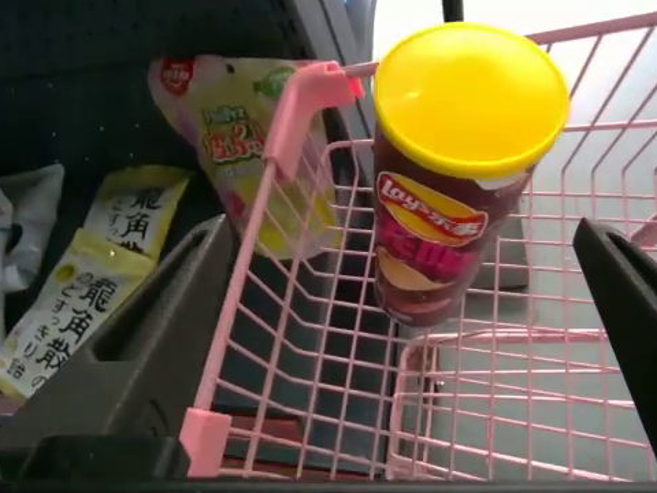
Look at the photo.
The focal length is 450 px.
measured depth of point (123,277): 529 millimeters.
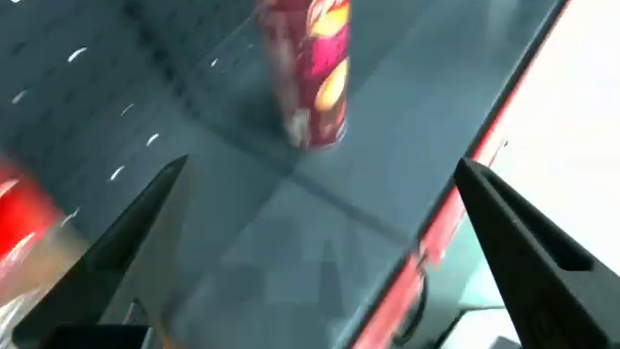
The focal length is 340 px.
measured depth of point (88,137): 310 millimeters.
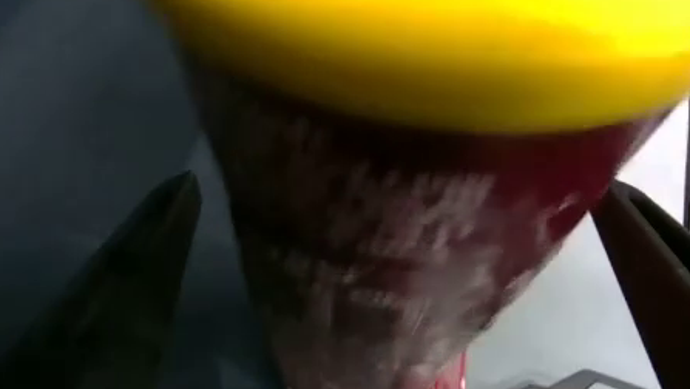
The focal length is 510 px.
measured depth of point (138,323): 93 millimeters.
